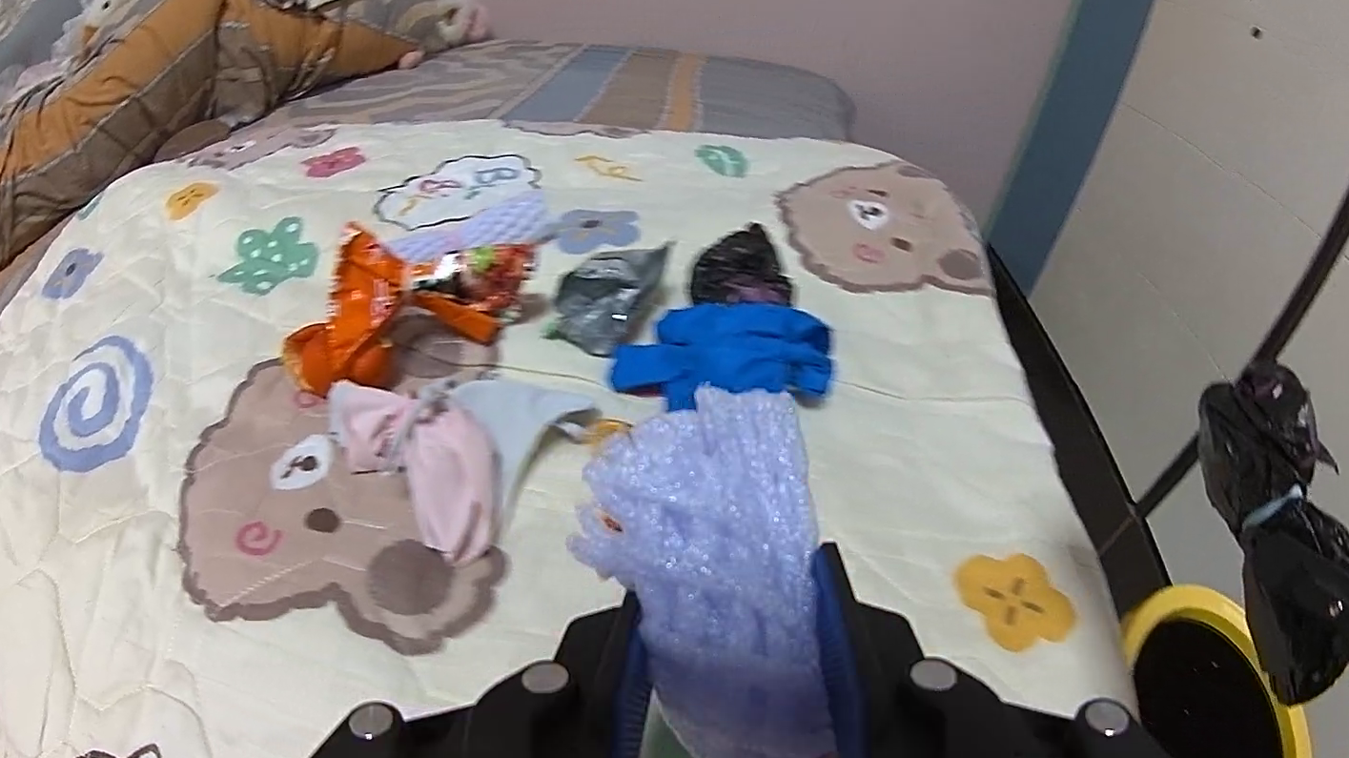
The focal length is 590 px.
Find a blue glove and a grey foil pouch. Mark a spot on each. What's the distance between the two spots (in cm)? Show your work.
Blue glove: pixel (734, 352), depth ≈ 29.5 cm
Grey foil pouch: pixel (604, 295), depth ≈ 32.2 cm
Difference in the image plane ≈ 8.2 cm
Depth difference = 32.2 - 29.5 = 2.7 cm
Straight-line distance = √(difference in the image plane² + depth difference²) = √(8.2² + 2.7²) = 8.6 cm
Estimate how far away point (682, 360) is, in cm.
30.9
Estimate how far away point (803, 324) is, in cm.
31.0
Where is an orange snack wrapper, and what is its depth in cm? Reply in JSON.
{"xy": [372, 308], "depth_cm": 27.4}
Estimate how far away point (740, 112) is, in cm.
97.6
